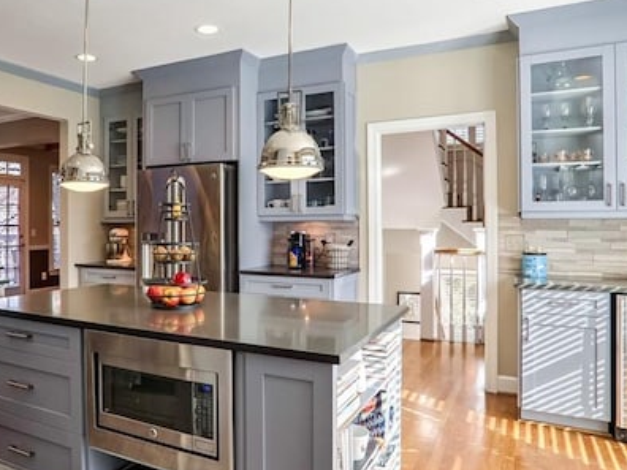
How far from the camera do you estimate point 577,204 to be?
357cm

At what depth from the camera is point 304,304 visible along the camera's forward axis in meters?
2.50

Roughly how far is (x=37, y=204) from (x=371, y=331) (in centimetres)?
745

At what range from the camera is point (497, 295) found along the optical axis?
13.2ft

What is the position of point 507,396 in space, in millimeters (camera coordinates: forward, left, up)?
(3955, -1348, -1141)

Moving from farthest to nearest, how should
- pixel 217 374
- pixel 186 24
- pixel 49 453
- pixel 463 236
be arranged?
pixel 463 236, pixel 186 24, pixel 49 453, pixel 217 374

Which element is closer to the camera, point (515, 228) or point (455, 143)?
point (515, 228)

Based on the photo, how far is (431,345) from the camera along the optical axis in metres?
5.46

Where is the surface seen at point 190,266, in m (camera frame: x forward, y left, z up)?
(4.06, 0.99, -0.25)

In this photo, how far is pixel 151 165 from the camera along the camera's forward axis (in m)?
4.45

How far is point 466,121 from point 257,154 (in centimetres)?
165

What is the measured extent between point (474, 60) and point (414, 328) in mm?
2886

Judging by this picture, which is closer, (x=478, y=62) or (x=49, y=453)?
(x=49, y=453)

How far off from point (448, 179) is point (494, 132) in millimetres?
2734

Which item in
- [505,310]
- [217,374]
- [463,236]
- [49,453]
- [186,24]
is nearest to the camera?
[217,374]

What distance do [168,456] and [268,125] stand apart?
3.01m

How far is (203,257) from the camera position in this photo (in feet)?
13.5

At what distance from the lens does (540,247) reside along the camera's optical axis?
3924 mm

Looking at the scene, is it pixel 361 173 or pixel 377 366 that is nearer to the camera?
pixel 377 366

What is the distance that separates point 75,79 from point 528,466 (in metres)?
4.59

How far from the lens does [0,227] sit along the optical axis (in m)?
7.11

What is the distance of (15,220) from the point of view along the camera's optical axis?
7.35 m

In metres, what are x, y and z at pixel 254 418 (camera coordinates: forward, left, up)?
(1.76, 0.21, -0.62)
